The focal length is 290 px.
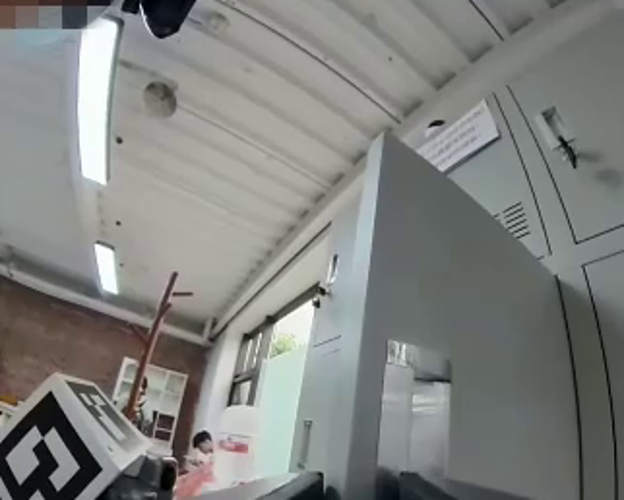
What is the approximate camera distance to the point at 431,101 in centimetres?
151.4

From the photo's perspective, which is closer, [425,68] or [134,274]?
[425,68]

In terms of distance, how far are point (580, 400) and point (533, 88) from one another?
0.524 metres

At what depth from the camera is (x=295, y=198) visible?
2379 mm

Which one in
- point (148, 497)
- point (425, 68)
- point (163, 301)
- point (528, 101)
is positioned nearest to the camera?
point (148, 497)

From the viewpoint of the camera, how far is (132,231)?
308.4 centimetres

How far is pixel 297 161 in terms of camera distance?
6.902 feet

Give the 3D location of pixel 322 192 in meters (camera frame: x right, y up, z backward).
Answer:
(0.076, 0.434, -2.279)

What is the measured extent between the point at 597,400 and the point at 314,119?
1936 millimetres

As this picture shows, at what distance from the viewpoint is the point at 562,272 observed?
9.98 inches

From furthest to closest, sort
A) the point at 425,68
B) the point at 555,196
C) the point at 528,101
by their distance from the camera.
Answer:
1. the point at 425,68
2. the point at 528,101
3. the point at 555,196

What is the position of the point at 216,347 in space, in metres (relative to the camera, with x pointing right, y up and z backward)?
(-1.526, -1.452, -4.332)

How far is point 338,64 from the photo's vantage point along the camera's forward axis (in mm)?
1550

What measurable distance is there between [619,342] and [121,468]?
1.224 feet

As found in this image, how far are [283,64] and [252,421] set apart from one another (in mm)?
2017

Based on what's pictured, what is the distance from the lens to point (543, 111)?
38.4 centimetres

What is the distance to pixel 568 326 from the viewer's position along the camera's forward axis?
0.219 metres

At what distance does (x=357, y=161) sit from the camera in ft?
6.608

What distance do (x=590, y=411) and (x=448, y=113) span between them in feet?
5.162

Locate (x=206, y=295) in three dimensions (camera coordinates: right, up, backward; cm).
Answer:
(-148.1, -58.7, -403.1)

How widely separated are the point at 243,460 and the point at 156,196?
2.288 m

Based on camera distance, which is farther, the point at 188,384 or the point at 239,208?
the point at 188,384

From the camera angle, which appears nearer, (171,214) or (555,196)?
(555,196)
